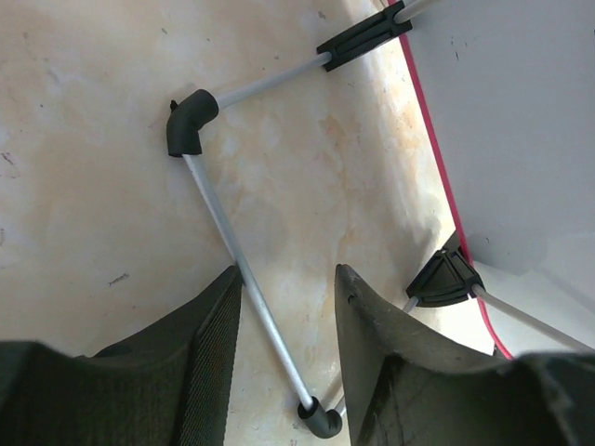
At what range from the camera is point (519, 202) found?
0.18 m

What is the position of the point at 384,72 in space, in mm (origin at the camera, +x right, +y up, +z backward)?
(52, 91, -242)

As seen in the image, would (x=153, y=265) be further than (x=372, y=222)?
No

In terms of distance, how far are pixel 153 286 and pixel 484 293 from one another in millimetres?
174

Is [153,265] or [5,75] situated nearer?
[5,75]

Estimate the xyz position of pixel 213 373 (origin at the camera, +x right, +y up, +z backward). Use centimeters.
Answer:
(-1.9, -3.4, -8.9)

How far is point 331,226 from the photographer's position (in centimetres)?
19.9

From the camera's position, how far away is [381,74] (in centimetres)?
23.9

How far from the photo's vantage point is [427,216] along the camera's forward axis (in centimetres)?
27.8

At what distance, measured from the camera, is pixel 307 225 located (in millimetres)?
185

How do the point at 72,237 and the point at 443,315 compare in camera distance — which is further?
the point at 443,315

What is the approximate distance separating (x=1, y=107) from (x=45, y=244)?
0.120 ft

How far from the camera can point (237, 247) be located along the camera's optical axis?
15.4cm

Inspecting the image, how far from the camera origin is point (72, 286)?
11.0 centimetres

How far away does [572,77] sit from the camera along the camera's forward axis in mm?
137

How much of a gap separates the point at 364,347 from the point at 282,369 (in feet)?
0.32
